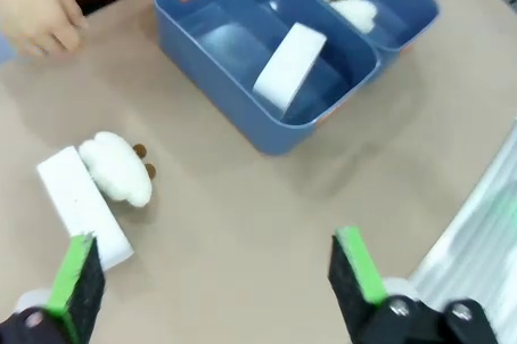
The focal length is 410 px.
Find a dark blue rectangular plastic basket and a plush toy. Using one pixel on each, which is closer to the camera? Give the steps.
Dark blue rectangular plastic basket: pixel (226, 11), depth ≈ 64.1 cm
Plush toy: pixel (115, 165), depth ≈ 45.6 cm
Depths: 45.6 < 64.1
Answer: plush toy
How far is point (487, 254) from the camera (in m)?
0.658
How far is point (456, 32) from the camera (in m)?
0.709
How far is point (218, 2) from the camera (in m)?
0.646
